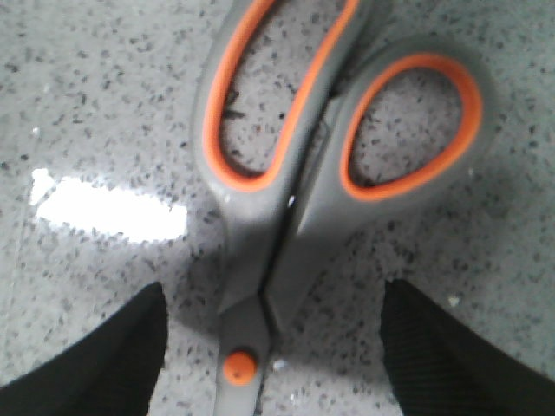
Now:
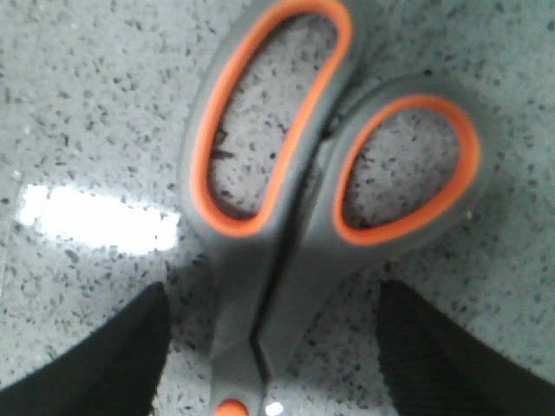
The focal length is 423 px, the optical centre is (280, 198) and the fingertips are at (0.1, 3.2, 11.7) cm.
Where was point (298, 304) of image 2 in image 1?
[305, 258]
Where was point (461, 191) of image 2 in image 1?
[463, 149]
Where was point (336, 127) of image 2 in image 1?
[344, 86]
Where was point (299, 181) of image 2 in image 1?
[307, 138]
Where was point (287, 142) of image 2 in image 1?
[296, 100]
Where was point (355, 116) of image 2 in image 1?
[363, 74]
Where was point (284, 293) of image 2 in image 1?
[292, 248]
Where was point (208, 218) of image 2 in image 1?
[219, 174]
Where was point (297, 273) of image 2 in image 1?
[304, 229]
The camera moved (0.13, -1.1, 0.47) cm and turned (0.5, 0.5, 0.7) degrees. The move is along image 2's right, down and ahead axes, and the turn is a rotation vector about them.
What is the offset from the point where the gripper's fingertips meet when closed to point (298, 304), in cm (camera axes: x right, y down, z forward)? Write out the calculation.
Match in image 1: (305, 258)
Lens distortion: small
With the camera's turn undone = (305, 258) rotated by (-0.5, -0.5, -0.7) degrees = (302, 261)
Shift in y = 261 - 304 = -43 px
Pixels from centre = 261 - 198 = 63 px
Depth = (focal length * move down - pixels from centre * move ahead) / shift = (423 * (-1.1) - 63 * 0.47) / (-43) = (-465.3 - 29.61) / (-43) = -494.91 / (-43) = 11.5 cm
Right of the camera = (x - centre x) * depth / focal length = (298 - 280) * 11.5 / 423 = 0.5 cm
Down from the camera = (y - centre y) * depth / focal length = (304 - 198) * 11.5 / 423 = 2.9 cm
From the fingertips = (right, down, depth) - fingertips = (0.5, 2.9, 11.5) - (0.1, 3.2, 11.7) = (0.4, -0.3, -0.2) cm
If I closed now, would that point be between the fingertips? yes
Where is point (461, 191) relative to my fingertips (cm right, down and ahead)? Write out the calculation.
Match in image 1: (463, 149)
Lens distortion: small
With the camera's turn undone = (463, 149) rotated by (-0.5, -0.5, -0.7) degrees = (458, 151)
Shift in y = 151 - 191 = -40 px
Pixels from centre = 151 - 198 = -47 px
Depth = (focal length * move down - pixels from centre * move ahead) / shift = (423 * (-1.1) - (-47) * 0.47) / (-40) = (-465.3 - (-22.09)) / (-40) = -443.21 / (-40) = 11.1 cm
Right of the camera = (x - centre x) * depth / focal length = (461 - 280) * 11.1 / 423 = 4.7 cm
Down from the camera = (y - centre y) * depth / focal length = (191 - 198) * 11.1 / 423 = -0.2 cm
From the fingertips = (right, down, depth) - fingertips = (4.7, -0.2, 11.1) - (0.1, 3.2, 11.7) = (4.6, -3.4, -0.6) cm
If I closed now, would that point be between the fingertips? no
